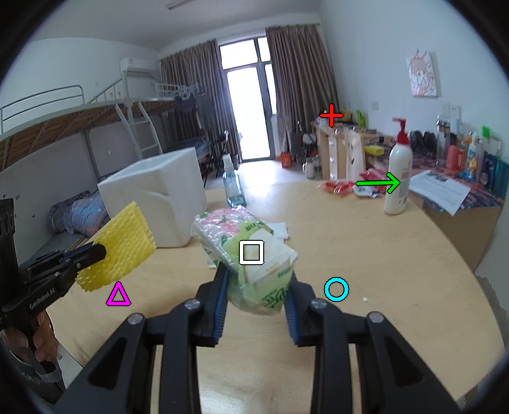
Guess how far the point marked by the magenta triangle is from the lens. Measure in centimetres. 25.7
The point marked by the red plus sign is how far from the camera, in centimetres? 236.9
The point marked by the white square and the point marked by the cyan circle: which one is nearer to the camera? point marked by the white square
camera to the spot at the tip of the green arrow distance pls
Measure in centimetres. 29.6
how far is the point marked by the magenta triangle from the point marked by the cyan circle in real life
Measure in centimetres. 34.4
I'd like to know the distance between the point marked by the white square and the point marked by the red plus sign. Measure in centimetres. 291.6
